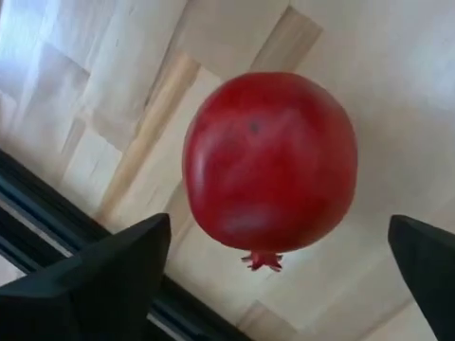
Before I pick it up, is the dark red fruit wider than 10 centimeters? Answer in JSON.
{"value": false}

